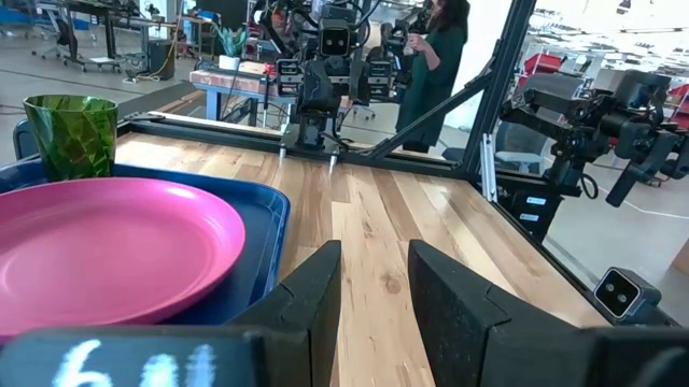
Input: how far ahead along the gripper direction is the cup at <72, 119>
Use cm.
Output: Approx. 30.1 cm.
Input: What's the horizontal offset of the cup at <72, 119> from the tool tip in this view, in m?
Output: Roughly 0.323 m left for the cup at <72, 119>.
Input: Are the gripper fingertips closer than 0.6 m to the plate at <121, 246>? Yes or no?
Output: Yes.
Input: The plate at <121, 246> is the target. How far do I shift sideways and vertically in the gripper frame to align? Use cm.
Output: Shift 23.7 cm left and 11.0 cm down.
